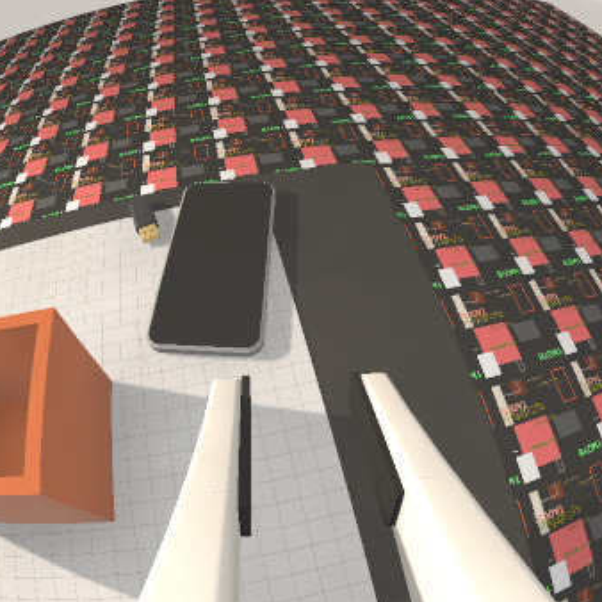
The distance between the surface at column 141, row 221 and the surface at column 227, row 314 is 4.1 inches.
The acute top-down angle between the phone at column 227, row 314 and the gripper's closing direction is 84 degrees.
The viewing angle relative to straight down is 35 degrees.
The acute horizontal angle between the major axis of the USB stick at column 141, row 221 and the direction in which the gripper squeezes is 69 degrees.
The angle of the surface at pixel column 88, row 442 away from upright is 0 degrees.
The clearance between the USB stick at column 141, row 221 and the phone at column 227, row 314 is 0.4 inches.
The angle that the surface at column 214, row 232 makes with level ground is 0 degrees.
